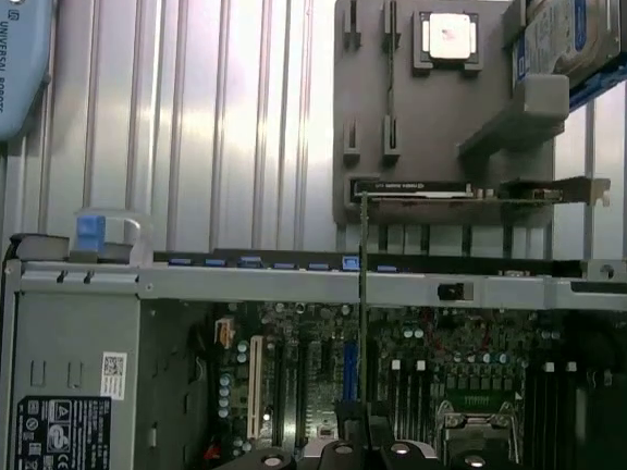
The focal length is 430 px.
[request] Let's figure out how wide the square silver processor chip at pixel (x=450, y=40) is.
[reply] roughly 44 mm
